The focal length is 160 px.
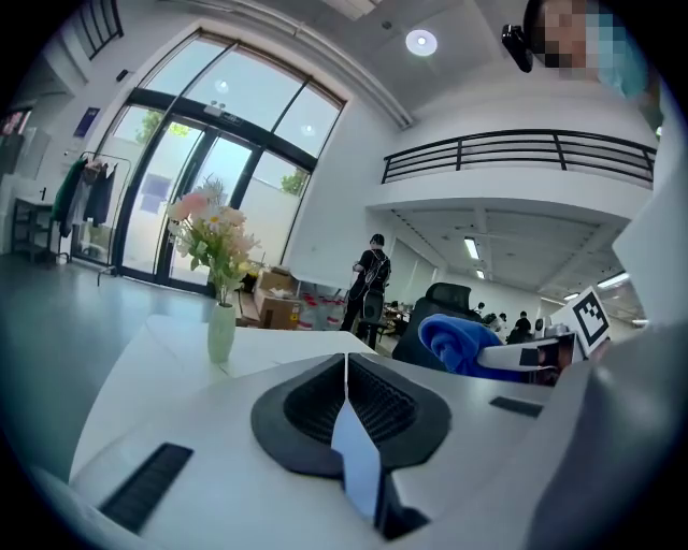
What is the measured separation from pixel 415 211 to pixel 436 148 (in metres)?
1.30

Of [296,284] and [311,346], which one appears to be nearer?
[311,346]

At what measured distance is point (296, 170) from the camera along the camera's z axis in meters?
2.50

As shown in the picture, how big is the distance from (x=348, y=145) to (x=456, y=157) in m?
1.95

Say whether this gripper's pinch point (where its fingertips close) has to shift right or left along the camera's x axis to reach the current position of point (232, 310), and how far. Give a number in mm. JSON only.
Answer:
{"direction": "left", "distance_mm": 227}

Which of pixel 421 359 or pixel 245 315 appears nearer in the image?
pixel 421 359

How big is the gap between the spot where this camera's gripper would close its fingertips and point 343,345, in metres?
0.50

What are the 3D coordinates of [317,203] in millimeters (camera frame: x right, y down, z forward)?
(-445, -1172, 2540)

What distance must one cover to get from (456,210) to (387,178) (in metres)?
1.53

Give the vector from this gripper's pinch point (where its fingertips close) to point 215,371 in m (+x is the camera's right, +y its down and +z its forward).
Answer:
(-0.263, 0.139, 0.132)

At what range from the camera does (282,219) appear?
252.7 cm

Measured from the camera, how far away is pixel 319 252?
106.80 inches

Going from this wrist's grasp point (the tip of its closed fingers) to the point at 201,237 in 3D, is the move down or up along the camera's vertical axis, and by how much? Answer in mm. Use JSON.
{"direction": "up", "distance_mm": 107}

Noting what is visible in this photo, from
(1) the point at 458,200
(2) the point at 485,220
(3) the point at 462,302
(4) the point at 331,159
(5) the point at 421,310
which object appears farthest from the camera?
(4) the point at 331,159

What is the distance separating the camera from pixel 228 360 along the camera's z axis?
0.29 metres

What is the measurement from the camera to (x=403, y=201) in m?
2.46

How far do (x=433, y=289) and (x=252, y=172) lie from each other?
2.84m

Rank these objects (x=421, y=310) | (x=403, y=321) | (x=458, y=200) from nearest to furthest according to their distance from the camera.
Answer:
(x=421, y=310), (x=458, y=200), (x=403, y=321)

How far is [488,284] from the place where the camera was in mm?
4365

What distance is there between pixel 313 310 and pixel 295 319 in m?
0.25

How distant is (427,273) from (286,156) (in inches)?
207.07

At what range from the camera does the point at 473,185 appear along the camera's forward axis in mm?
1616

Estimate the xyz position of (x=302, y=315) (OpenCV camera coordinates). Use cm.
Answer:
(-51.5, 50.7, 192.6)

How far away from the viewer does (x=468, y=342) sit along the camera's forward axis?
152 millimetres

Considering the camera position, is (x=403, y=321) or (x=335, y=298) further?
(x=403, y=321)

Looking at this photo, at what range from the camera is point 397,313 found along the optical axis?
4278 mm

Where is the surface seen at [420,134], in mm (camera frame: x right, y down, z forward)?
(1635, -2997, 2647)
